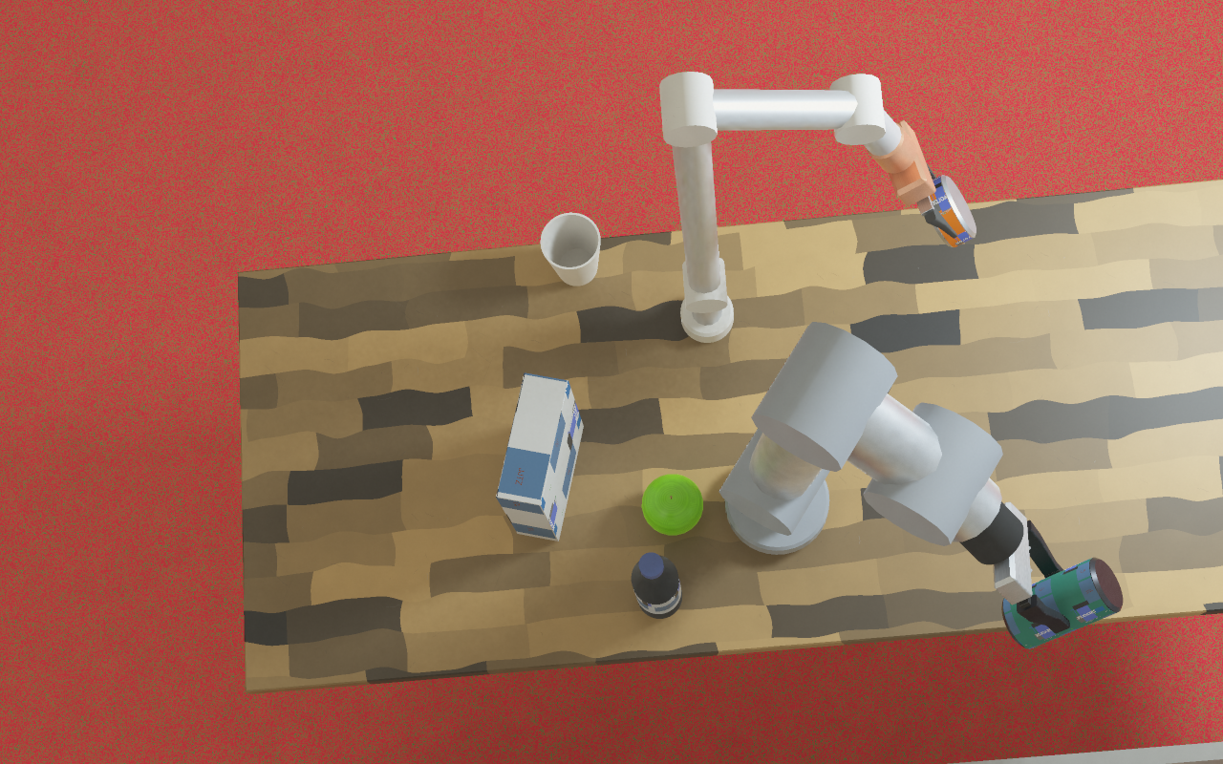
Q1. From the camera's point of view, is the bottle at (656, 585) more than 1 m away? (yes/no)
A1. yes

Q2. Looking at this photo, what's the depth of the box at (541, 456)? Give it in m. Round it. Tell me briefly.
A2. The distance from the camera to the box at (541, 456) is 2.4 m.

Q3. How far into the scene is the surface at (504, 140), counting from the camera? Give it in m. Round it. Tell me briefly.
A3. The distance between the lens and the surface at (504, 140) is 3.5 m.

